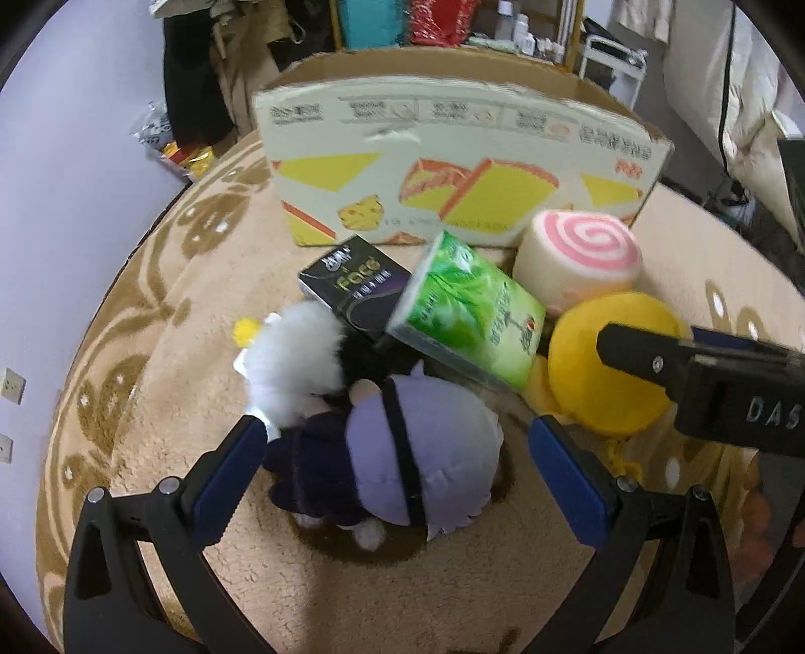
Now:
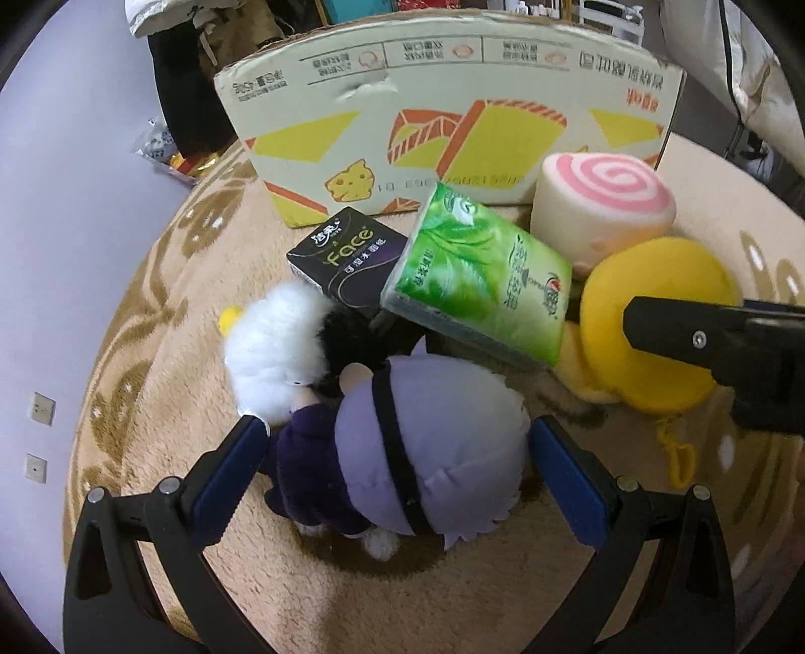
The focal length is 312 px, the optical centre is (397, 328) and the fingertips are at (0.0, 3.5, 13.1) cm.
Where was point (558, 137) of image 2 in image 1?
[549, 195]
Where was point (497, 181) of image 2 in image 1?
[489, 227]
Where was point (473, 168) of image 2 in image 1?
[471, 214]
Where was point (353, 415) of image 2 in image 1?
[365, 423]
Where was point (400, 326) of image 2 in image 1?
[397, 348]
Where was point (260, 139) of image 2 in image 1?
[287, 162]
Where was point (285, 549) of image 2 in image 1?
[282, 540]
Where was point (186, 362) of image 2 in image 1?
[190, 362]
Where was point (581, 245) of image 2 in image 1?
[555, 292]
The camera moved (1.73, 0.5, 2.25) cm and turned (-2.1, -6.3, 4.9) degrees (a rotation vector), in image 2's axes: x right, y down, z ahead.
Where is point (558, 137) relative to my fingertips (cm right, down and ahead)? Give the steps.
Same point in image 1: (549, 195)
Lens distortion: too large to triangulate
Estimated depth ≈ 12.1 cm
Right of the camera ≈ 8.2 cm
Down from the camera ≈ -9.7 cm
From the fingertips = (right, down, depth) - fingertips = (8.2, -9.7, 12.1) - (0.0, 3.5, 13.1) = (8.2, -13.2, -1.0) cm
Is that point where the fingertips would close? no
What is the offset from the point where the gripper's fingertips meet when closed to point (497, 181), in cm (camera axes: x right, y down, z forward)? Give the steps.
Same point in image 1: (489, 227)
Lens distortion: too large to triangulate
Estimated depth ≈ 15.2 cm
Right of the camera ≈ 5.5 cm
Down from the camera ≈ -8.1 cm
From the fingertips = (right, down, depth) - fingertips = (5.5, -8.1, 15.2) - (0.0, 3.5, 13.1) = (5.5, -11.6, 2.1) cm
Is that point where the fingertips would close? no
